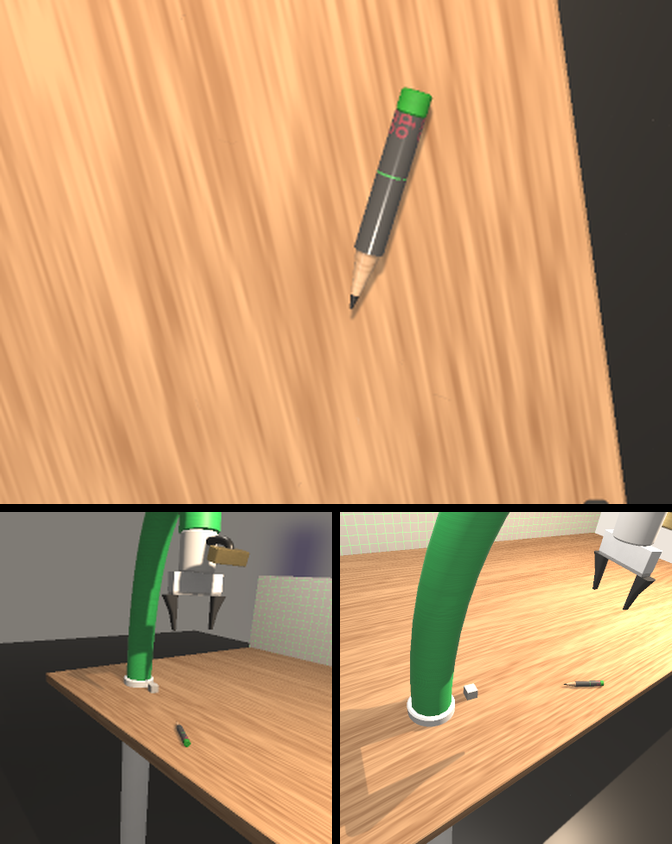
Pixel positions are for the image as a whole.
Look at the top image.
distance from camera to the spot at pixel column 479, row 330? -> Estimated at 358 millimeters.
Is the marker located at column 389, row 184 less than 100 millimeters out from the lens? Return a boolean. -> False
Give me the range from the camera to the spot at pixel column 297, row 112. -> I'd say 332 millimeters.
Tell me how far it is between the marker located at column 389, row 184 and the spot at pixel column 297, row 112. -> It comes to 51 millimeters.
